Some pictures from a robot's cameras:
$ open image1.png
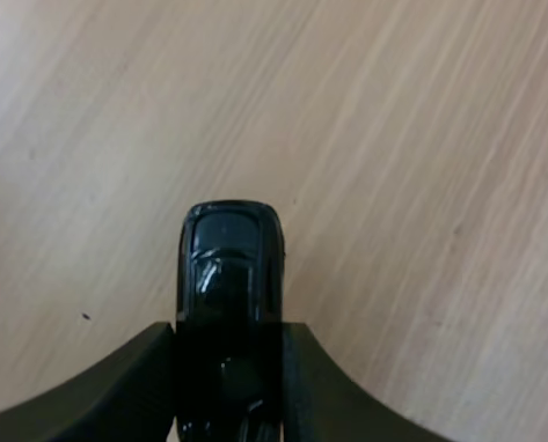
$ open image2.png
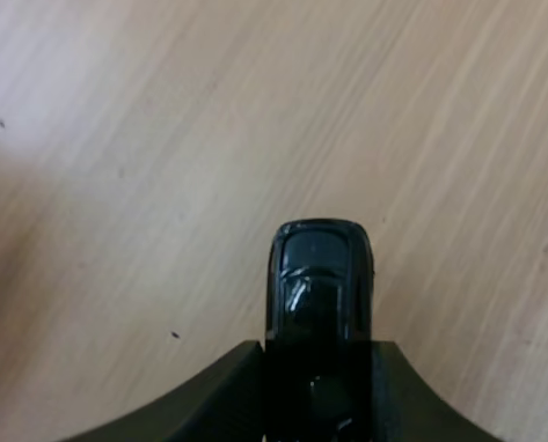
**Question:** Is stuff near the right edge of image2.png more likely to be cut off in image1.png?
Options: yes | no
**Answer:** no

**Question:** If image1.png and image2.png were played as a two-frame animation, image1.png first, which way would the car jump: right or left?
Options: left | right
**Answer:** right

